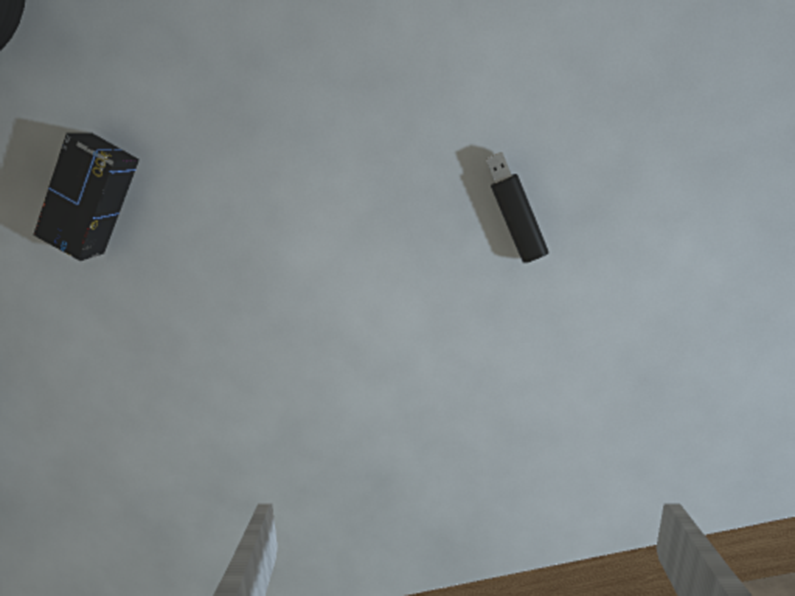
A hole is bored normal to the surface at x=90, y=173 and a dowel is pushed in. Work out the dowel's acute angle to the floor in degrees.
90
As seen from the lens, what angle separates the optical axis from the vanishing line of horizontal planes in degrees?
72
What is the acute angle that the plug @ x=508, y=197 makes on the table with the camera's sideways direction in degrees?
65
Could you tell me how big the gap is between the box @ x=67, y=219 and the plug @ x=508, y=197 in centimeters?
17.3
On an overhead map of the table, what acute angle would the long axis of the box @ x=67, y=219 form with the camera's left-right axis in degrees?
61
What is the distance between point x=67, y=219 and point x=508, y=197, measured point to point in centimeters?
21.5
